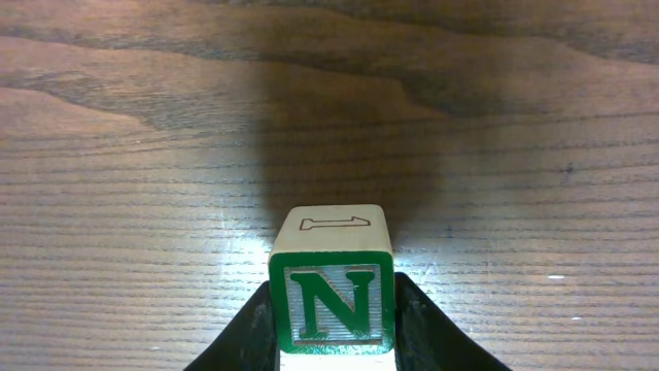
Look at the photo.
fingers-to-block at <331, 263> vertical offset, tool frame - 21 mm up
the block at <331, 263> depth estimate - 79 mm
